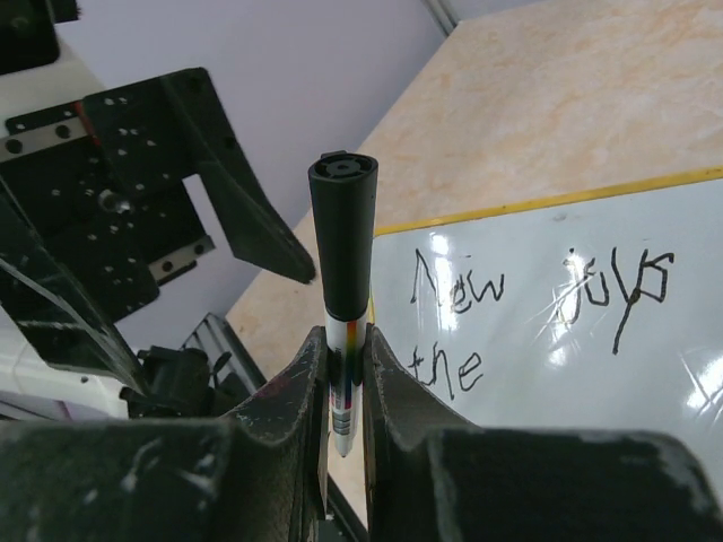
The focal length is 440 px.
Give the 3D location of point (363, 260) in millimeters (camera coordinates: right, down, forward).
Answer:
(0, -3, 95)

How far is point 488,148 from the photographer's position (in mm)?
562

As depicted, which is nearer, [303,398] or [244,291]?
[303,398]

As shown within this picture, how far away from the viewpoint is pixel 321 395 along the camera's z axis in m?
0.10

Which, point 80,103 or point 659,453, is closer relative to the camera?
point 659,453

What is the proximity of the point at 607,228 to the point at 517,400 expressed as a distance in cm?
11.5

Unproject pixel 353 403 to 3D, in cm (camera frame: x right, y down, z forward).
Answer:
(-0.3, 4.3, 14.7)

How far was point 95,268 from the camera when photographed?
0.709 ft

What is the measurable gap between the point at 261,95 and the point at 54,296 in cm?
64.6

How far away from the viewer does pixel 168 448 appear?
33 millimetres

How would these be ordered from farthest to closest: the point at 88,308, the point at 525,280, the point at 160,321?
1. the point at 160,321
2. the point at 525,280
3. the point at 88,308

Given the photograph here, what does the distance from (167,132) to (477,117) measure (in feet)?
1.62

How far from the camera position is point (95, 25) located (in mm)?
606

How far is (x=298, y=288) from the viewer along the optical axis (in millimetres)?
667

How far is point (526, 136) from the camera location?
52.6 cm

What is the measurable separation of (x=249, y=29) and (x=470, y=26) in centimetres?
39.2

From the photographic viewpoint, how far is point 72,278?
0.18 meters

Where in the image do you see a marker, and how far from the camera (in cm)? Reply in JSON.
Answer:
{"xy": [343, 226], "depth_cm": 8.6}
